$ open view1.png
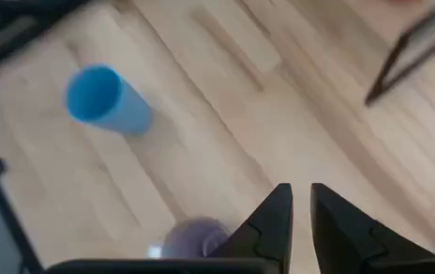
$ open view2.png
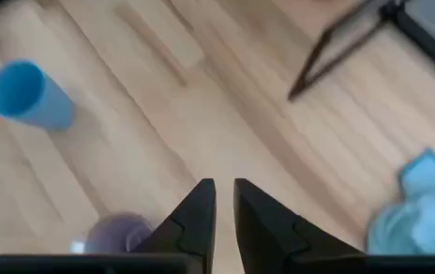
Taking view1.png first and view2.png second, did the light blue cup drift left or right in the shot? left
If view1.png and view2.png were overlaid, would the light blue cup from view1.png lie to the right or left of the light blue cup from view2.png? right
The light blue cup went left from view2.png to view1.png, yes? no
